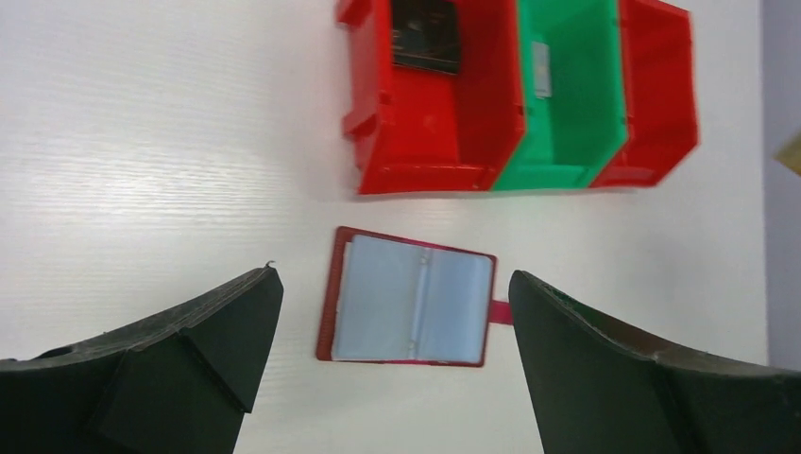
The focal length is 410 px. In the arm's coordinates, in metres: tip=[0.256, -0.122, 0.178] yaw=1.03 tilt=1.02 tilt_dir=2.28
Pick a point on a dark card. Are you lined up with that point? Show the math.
Dark card: pixel (426, 46)
Where the gripper would land, going straight down: (294, 263)
Gap right in the picture ≈ 0.102 m
Gap up in the picture ≈ 0.182 m
Picture right, in the arm's axes = (cos(yaw), sin(yaw)) = (cos(1.03), sin(1.03)) = (0.515, 0.857)
Picture up, in the arm's axes = (-sin(yaw), cos(yaw)) = (-0.857, 0.515)
Move = gap right × picture right + gap up × picture up = 0.102 × (0.515, 0.857) + 0.182 × (-0.857, 0.515) = (-0.103, 0.181) m
Target = tip + move = (0.256, -0.122) + (-0.103, 0.181) = (0.153, 0.059) m
Length of the move = √((-0.103)² + 0.181²) = 0.208 m
Lined up (within 0.02 m)? 0.208 ≥ 0.02, so no
